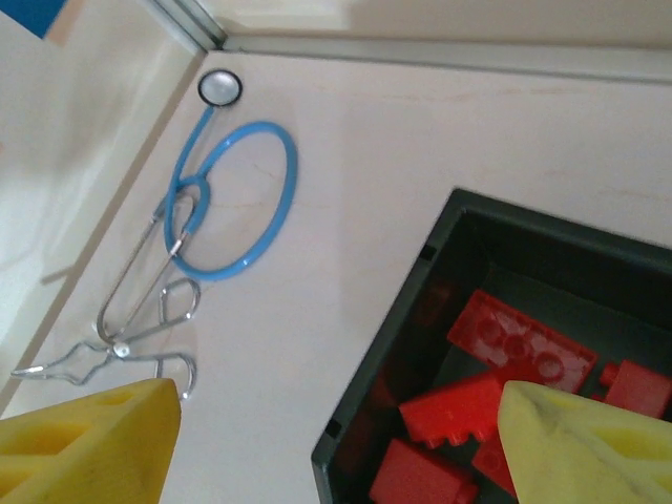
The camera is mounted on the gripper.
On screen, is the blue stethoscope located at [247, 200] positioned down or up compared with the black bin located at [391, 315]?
Up.
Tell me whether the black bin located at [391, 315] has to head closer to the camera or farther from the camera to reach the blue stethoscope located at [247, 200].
Farther.
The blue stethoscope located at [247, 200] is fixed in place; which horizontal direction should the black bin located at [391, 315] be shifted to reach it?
Left.
